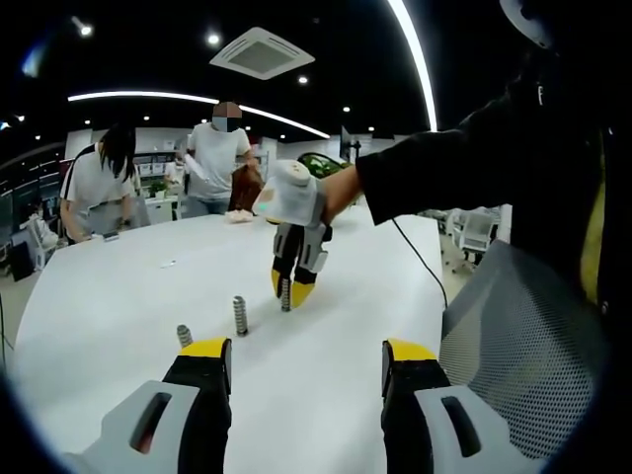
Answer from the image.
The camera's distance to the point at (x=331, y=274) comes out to 0.47 m.
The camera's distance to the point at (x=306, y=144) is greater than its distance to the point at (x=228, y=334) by 5.90 m.
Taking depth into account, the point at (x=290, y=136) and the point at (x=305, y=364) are 6.86 m apart.
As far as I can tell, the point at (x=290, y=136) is 6.01 m from the camera.
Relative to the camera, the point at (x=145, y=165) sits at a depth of 3.68 m.
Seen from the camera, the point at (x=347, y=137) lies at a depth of 2.13 m.
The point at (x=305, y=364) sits 0.22 m from the camera.
